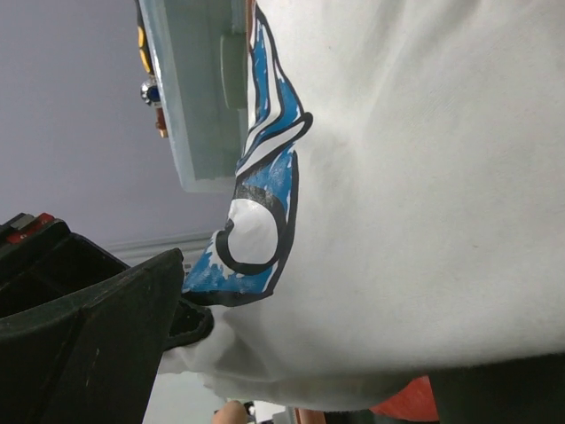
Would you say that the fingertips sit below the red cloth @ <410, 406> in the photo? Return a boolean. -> false
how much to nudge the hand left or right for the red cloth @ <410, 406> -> right by 5.2 cm
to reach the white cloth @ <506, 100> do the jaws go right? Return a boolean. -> true
